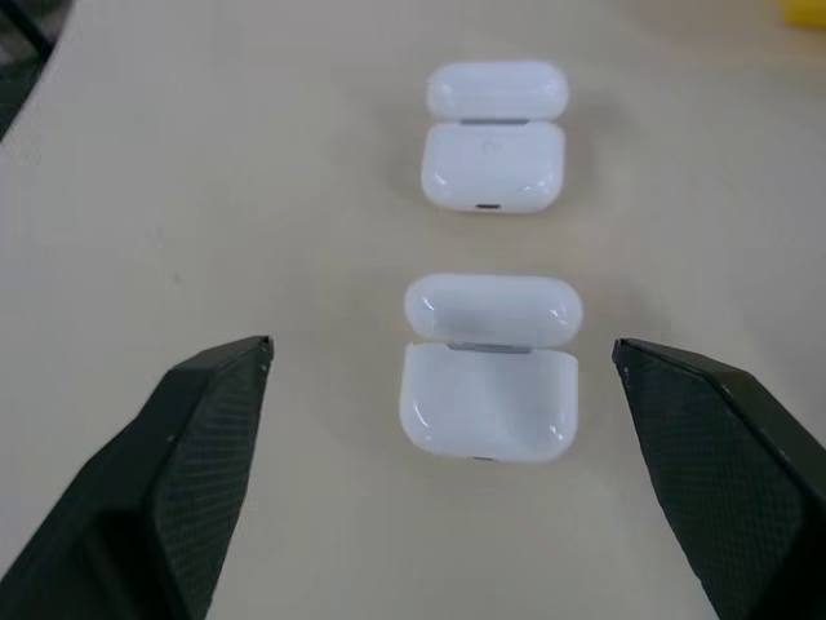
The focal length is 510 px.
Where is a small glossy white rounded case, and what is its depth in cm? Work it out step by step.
Location: (494, 151)
Endpoints: (429, 132), (565, 140)
Size in pixels = √((565 - 429)² + (140 - 132)²) = 136 px
Physical size ≈ 4.3 cm
Depth = focal length × physical size / size in pixels = 510 × 4.3 / 136 = 16.1 cm
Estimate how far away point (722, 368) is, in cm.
7.5
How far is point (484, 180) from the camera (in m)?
0.15
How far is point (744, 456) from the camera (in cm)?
6.5
